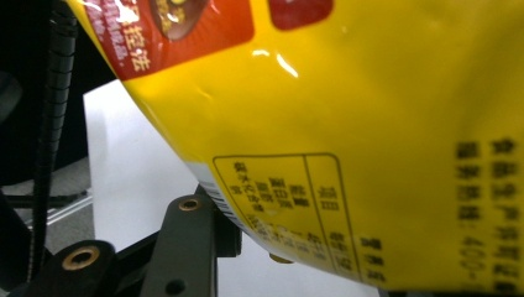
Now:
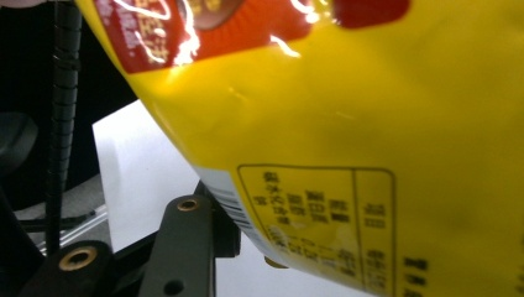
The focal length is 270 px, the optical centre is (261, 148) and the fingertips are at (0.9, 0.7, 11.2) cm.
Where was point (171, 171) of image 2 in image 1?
[160, 145]
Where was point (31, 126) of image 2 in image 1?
[15, 87]
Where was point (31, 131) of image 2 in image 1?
[14, 91]
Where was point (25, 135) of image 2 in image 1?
[8, 92]
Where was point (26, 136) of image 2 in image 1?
[10, 94]
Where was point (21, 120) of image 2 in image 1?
[6, 78]
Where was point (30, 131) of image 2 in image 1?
[13, 91]
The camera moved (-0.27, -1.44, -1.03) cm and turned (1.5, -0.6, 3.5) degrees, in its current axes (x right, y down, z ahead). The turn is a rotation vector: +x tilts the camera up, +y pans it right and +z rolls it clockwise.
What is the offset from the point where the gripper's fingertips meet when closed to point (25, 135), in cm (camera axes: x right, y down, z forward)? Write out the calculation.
In image 1: (8, 92)
Lens distortion: small
With the camera's turn undone = (8, 92) rotated by (-1.5, 0.6, -3.5) degrees = (12, 115)
Disparity in y = 115 - 135 = -20 px
Pixels from centre = 115 - 148 = -33 px
Depth = (focal length * move down - pixels from centre * move ahead) / disparity = (270 * (-1.44) - (-33) * (-1.03)) / (-20) = (-388.8 - 33.99) / (-20) = -422.79 / (-20) = 21.1 cm
Right of the camera: about -18.7 cm
Down from the camera: about -1.0 cm
From the fingertips = (right, down, depth) - fingertips = (-18.7, -1.0, 21.1) - (0.9, 0.7, 11.2) = (-19.6, -1.7, 9.9) cm
Is that point where the fingertips would close? no
